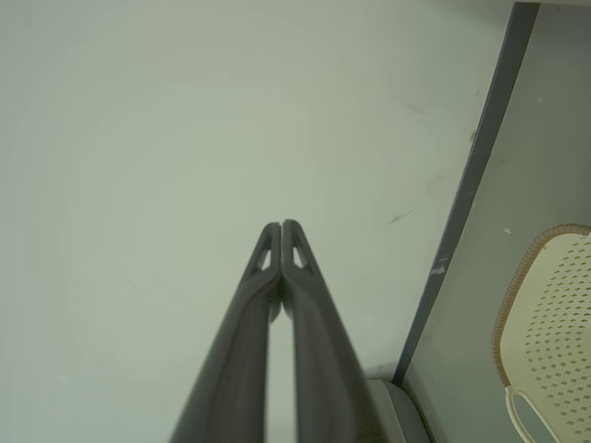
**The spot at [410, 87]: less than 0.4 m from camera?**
No

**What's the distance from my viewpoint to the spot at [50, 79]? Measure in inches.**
15.5 in

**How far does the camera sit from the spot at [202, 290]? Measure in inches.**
28.4 in

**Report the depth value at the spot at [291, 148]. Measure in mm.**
563 mm

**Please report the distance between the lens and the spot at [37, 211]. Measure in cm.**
49.6 cm

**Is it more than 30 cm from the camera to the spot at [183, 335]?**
Yes

